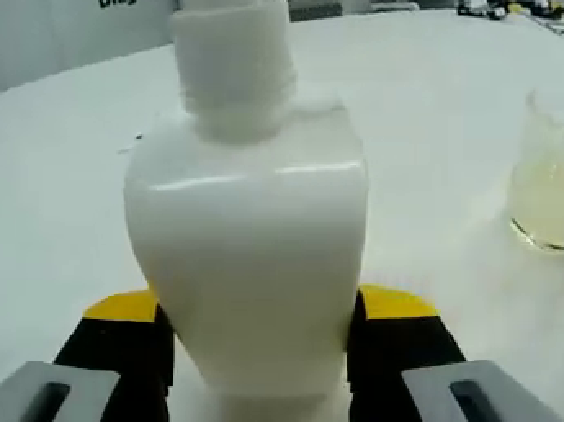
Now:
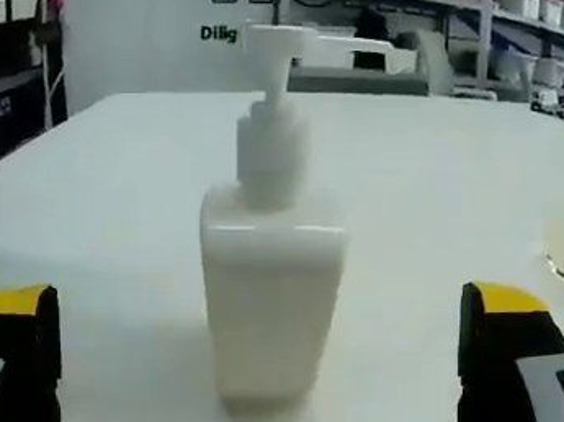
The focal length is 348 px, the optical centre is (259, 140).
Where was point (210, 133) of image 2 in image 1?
[74, 114]
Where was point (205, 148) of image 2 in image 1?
[62, 135]
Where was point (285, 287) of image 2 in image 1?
moved
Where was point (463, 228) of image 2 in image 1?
[375, 186]
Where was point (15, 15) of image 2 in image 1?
out of view
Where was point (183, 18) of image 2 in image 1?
out of view
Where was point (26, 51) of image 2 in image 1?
out of view
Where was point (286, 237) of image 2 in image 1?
moved
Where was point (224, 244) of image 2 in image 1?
moved
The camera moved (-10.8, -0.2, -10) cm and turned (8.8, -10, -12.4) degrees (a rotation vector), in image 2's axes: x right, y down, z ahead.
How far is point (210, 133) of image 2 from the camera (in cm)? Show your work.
Same point in image 1: (74, 114)
Lens distortion: too large to triangulate
Depth ≈ 66.1 cm
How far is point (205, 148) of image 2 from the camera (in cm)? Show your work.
Same point in image 1: (62, 135)
Lens distortion: too large to triangulate
Depth ≈ 57.8 cm
